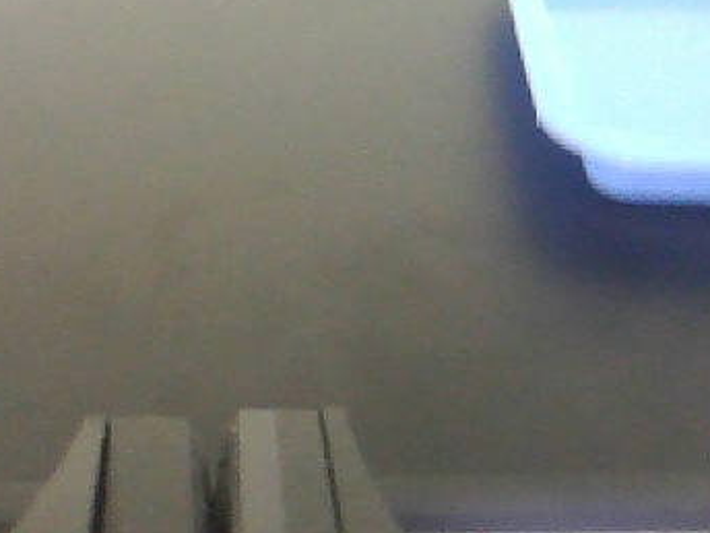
The straight-line distance between the surface at [50, 296] and the surface at [450, 238] is 141 millimetres.
The segment joining the surface at [609, 174] and the surface at [570, 354] has a length of 74 millimetres.
Judging by eye, the surface at [570, 354] is 327 millimetres from the camera.
In camera coordinates, the surface at [242, 490] has a depth of 100 millimetres.
From the viewpoint of this photo, the surface at [50, 296] is 338 millimetres away.
The picture puts the surface at [77, 116] at a depth of 429 millimetres.
From the viewpoint of this photo, the surface at [211, 253] is 359 millimetres away.
